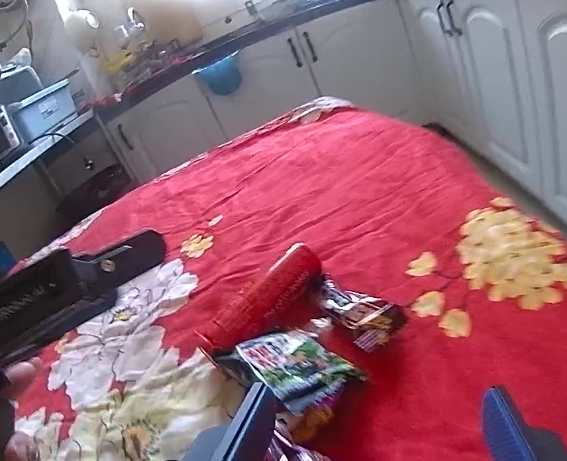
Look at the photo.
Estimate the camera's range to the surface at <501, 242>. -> I'd estimate 20.1cm.
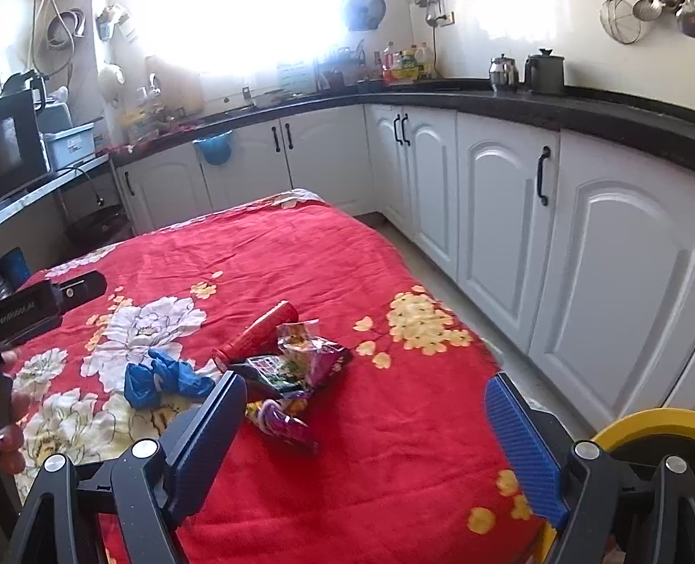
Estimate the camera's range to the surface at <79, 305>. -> I'd estimate 17.8cm.
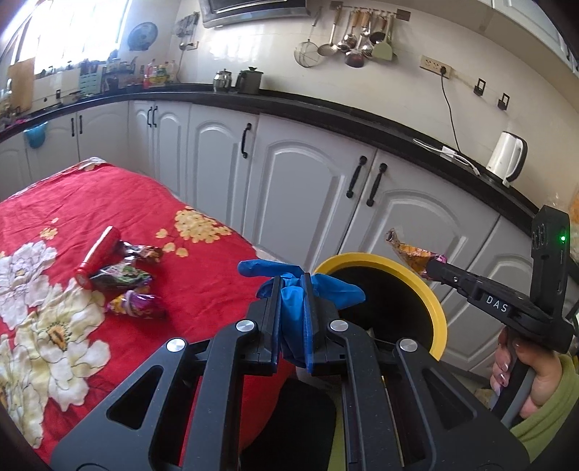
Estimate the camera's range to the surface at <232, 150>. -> I'd estimate 78.3cm.
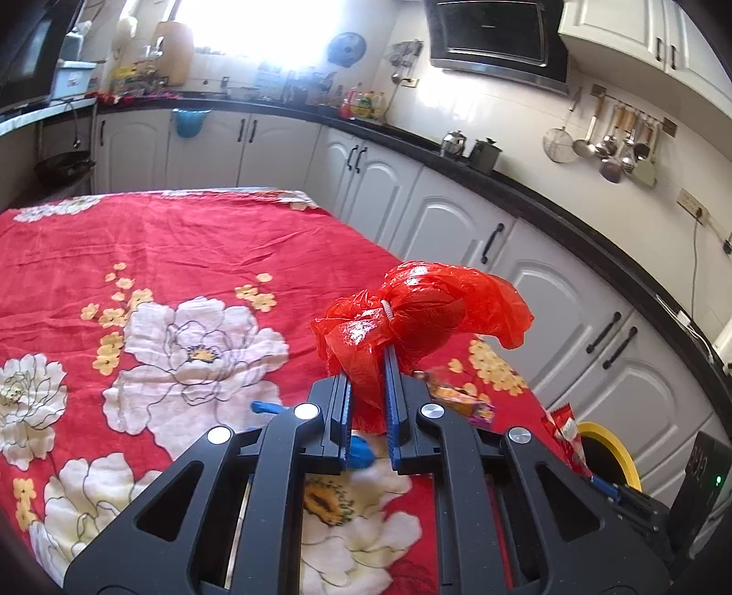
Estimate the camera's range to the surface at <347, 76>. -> I'd estimate 166.3cm.
